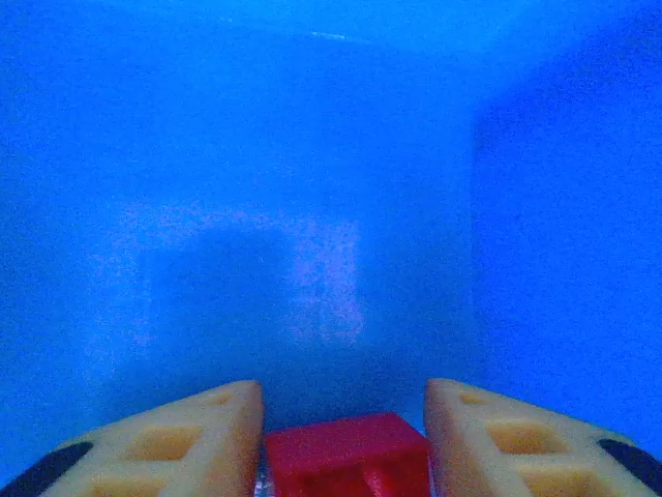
From the viewpoint of this photo, point 191,301 is 95 millimetres away.
Looking through the camera, the red brick @ 347,456 is about 80 millimetres away.
Straight-line distance, point 110,18 to the tray @ 311,207: 65 millimetres.
The camera is separated from the tray @ 311,207 by 104 millimetres.
The estimated depth of point 131,157 from the camera is 94 millimetres.
As the crow flies, the red brick @ 347,456 to point 441,179 is 74 millimetres.
The estimated depth of point 493,329 from the camera is 108 millimetres.
Straight-line distance, point 131,157 to point 233,179: 23 millimetres.
